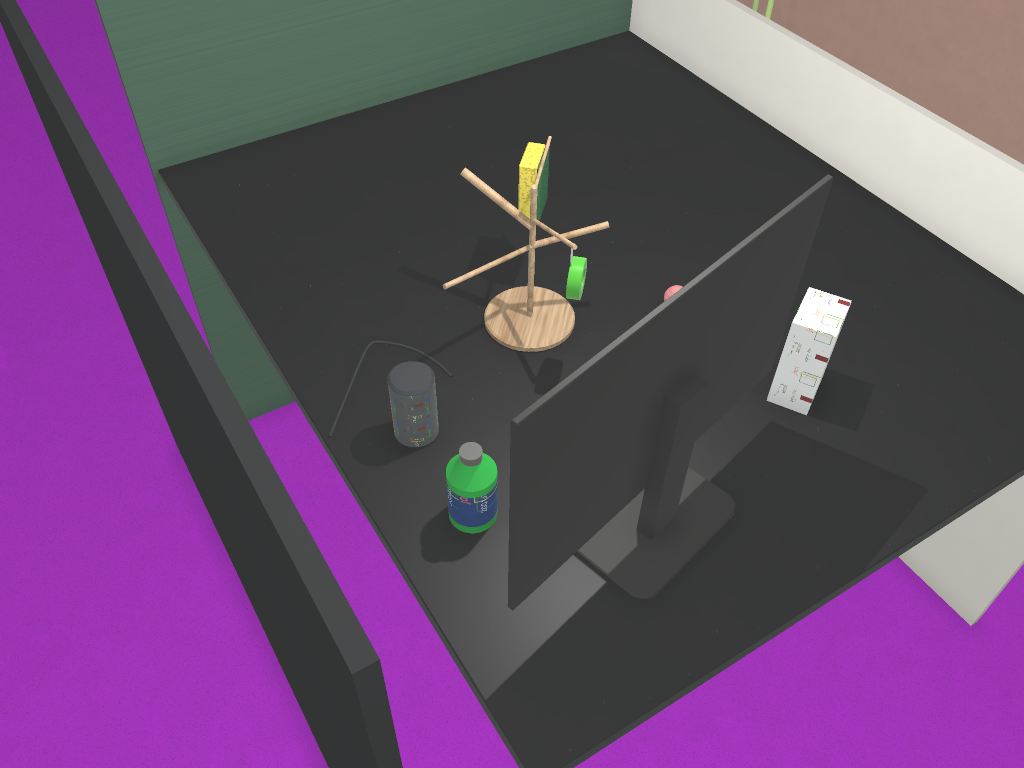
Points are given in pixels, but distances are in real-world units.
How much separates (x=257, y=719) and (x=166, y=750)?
0.593 ft

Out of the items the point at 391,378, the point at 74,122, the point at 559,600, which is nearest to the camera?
the point at 74,122

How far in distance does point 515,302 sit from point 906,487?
67.1 centimetres

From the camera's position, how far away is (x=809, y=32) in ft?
11.86

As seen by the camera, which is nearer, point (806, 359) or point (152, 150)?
point (806, 359)

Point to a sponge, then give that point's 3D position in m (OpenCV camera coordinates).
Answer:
(530, 176), at (0.028, -0.315, 1.368)

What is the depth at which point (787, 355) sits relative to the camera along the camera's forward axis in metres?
1.32

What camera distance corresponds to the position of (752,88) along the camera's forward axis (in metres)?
1.95

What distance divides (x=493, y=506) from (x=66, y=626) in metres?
1.28

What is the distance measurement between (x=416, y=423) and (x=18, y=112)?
9.690ft

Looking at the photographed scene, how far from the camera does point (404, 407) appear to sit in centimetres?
125.7

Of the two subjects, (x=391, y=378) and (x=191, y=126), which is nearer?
(x=391, y=378)

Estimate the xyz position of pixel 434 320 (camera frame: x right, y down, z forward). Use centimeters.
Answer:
(-13.0, -10.7, 151.2)

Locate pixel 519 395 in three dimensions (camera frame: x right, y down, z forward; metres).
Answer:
(0.012, 0.018, 1.399)

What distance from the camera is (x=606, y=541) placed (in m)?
1.21

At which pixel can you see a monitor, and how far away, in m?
(652,421), 1.047 m

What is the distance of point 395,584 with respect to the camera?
2.06m

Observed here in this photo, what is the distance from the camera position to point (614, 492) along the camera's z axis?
108.1 centimetres

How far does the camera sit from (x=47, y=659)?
1927mm
